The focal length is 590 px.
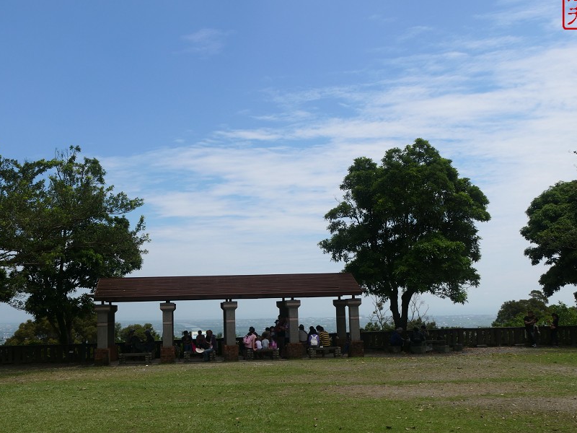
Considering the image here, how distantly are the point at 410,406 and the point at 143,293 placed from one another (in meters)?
14.5

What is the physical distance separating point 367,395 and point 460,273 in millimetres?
17451

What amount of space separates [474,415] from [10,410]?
30.9ft

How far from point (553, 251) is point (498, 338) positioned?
5.96 m

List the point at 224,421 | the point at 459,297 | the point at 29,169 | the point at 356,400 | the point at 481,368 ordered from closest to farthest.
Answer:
the point at 224,421, the point at 356,400, the point at 481,368, the point at 29,169, the point at 459,297

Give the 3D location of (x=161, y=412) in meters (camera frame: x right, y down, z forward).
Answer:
(-2.55, 3.95, 11.65)

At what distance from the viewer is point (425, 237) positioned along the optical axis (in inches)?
1155

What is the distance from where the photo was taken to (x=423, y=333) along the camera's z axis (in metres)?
26.4

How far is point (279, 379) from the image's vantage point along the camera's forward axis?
654 inches

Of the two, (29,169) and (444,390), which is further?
(29,169)

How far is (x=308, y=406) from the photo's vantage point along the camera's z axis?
12.1m

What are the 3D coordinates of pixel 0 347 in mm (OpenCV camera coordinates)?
(-12060, 5483, 23910)

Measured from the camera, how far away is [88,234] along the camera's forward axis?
24637mm

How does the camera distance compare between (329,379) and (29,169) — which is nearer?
(329,379)

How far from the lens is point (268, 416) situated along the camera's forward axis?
1111 centimetres

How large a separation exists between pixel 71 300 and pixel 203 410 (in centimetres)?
1628

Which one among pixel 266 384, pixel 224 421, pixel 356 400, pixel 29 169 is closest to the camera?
pixel 224 421

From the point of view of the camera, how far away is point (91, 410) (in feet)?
39.0

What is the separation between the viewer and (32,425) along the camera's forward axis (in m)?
10.4

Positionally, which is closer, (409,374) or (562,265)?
(409,374)

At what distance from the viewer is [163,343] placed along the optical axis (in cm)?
2332

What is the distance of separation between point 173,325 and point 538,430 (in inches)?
629

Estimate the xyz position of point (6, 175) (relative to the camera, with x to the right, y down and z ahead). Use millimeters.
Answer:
(-12766, -1848, 26008)
